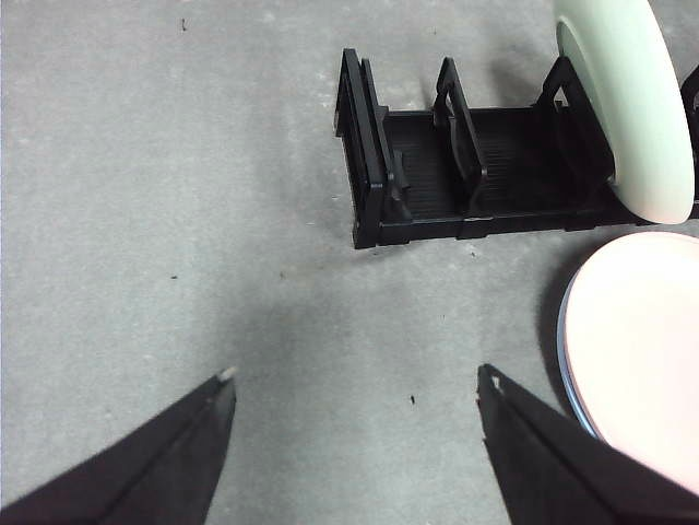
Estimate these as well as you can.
Q: which way to nudge the arm for the rack at pixel x=437, y=164, left or right
A: Confirmed: right.
Q: From the wrist camera view, how far is the green plate at pixel x=634, y=109 from the fingertips?
A: It's 24.3 cm.
Q: Current distance from fingertips to the pink plate at pixel x=646, y=340?
A: Close to 31.3 cm.
